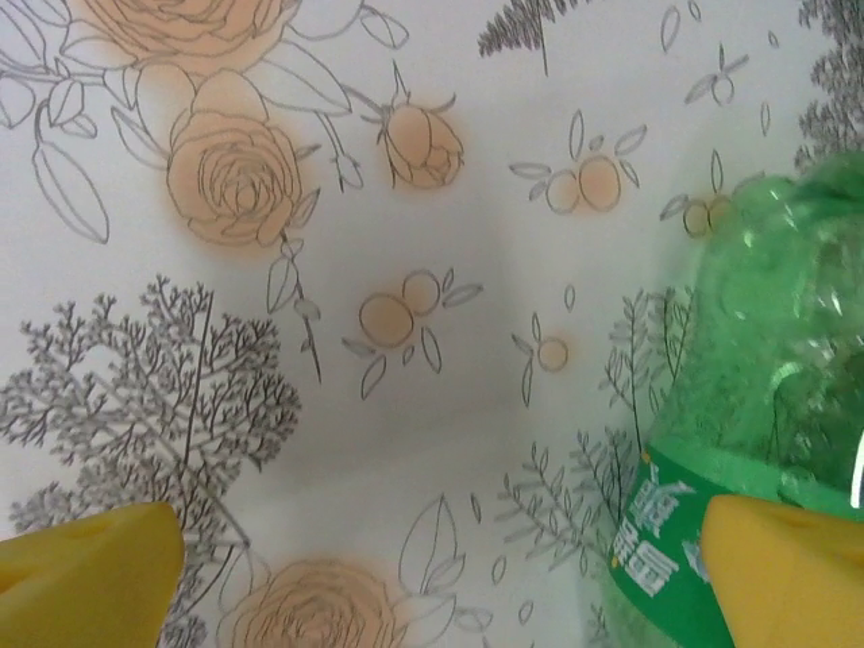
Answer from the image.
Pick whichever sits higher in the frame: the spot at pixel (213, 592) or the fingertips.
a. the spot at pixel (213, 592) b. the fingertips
b. the fingertips
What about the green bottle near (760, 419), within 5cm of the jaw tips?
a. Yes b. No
b. No
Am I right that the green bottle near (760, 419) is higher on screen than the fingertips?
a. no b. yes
b. yes
